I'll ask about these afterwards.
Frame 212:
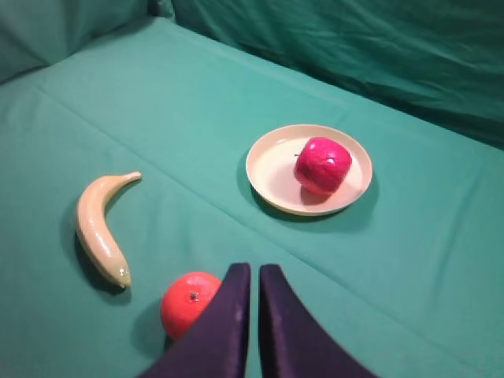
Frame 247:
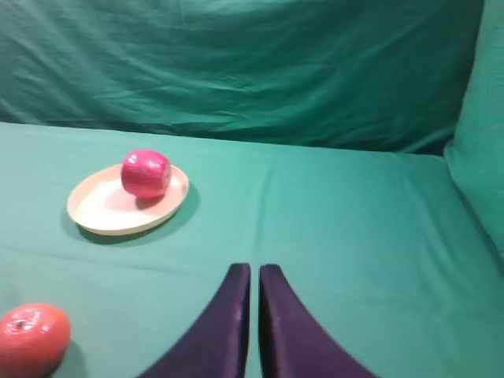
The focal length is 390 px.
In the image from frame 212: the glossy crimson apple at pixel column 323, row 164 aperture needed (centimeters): 7
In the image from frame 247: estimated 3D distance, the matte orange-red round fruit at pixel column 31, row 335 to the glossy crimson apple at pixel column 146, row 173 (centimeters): 26
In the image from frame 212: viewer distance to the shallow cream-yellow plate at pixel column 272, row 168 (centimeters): 59
